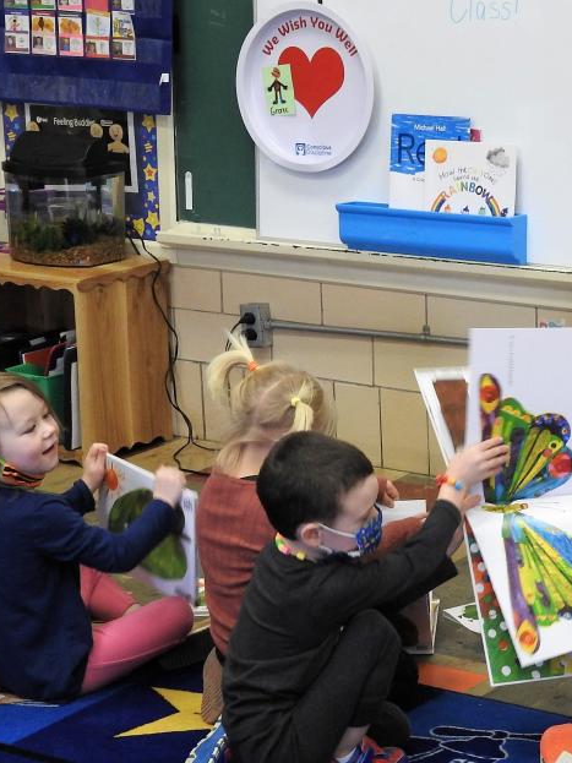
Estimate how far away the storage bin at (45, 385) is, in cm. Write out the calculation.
Edges: (12, 366), (70, 427)
Physical span: about 24.4 cm
Span in pixels = sqrt((70 - 12)^2 + (427 - 366)^2) = 84 px
Focal length: about 1630 px
Distance from the camera = focal length * physical span / span in pixels = 1630 * 24.4 / 84 = 473.5 cm
